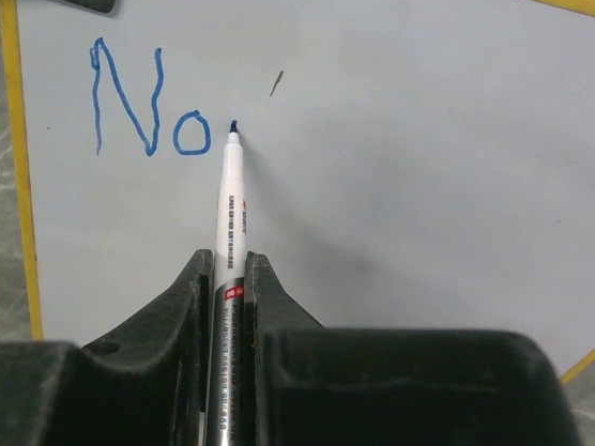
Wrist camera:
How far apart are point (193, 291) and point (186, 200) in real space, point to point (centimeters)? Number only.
11.4
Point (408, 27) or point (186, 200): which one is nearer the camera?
point (408, 27)
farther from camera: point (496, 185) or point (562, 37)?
point (496, 185)
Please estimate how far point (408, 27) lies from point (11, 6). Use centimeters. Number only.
14.6
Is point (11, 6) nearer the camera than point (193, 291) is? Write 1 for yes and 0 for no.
0
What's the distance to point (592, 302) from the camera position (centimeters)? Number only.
28.1
